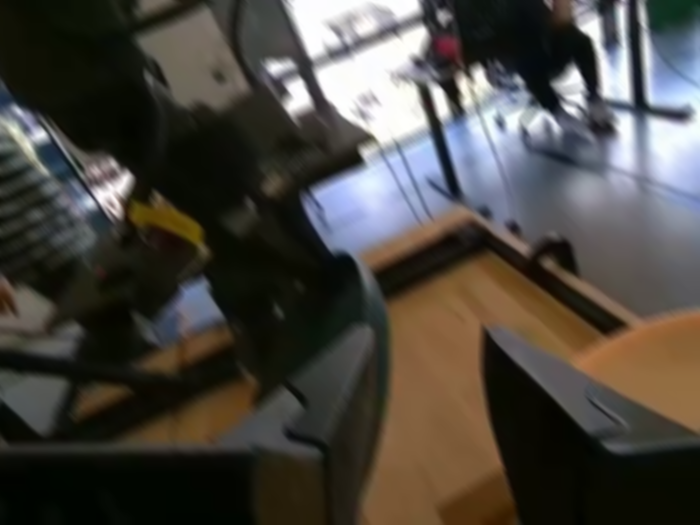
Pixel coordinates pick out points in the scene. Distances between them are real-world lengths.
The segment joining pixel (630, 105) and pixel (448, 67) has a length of 1.6 metres.
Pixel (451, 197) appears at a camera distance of 3.0 metres.
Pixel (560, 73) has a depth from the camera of 2.7 metres.
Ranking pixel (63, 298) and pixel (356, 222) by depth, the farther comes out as pixel (356, 222).
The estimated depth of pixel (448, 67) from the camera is 2.3 metres.
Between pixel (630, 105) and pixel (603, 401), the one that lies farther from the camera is pixel (630, 105).
